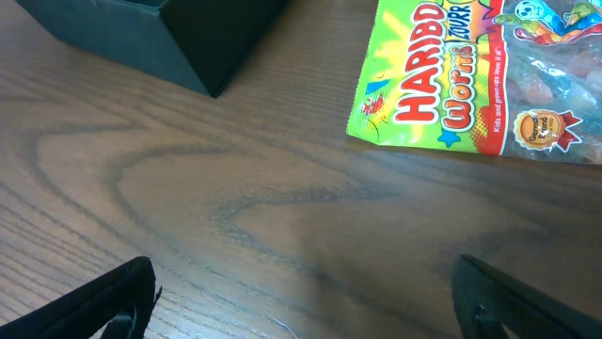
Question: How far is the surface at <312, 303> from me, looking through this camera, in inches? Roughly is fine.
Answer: 6 inches

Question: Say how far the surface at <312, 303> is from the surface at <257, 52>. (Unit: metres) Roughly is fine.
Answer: 0.20 metres

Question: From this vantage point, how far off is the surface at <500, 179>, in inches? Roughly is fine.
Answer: 7 inches

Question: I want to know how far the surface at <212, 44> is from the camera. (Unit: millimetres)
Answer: 219 millimetres

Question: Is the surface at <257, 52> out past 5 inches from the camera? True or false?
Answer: true

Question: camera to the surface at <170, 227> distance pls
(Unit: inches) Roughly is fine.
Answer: 8 inches

